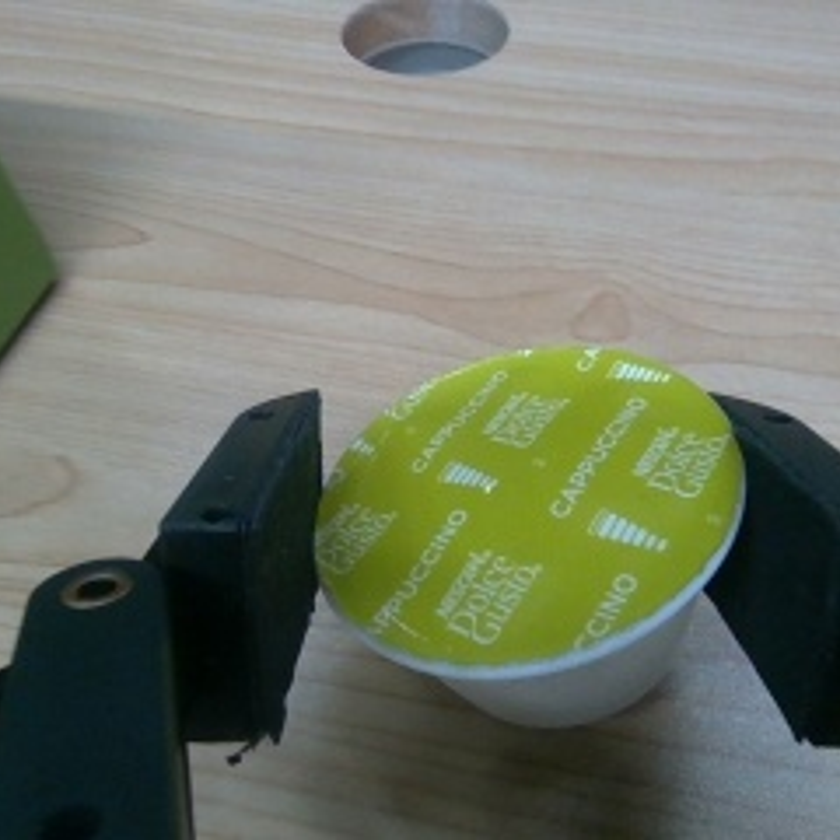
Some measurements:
Query: Do you know how wide the green lid located at (533, 498) is? Report lengths in centimeters. No need to be exact.
Result: 5 centimeters wide.
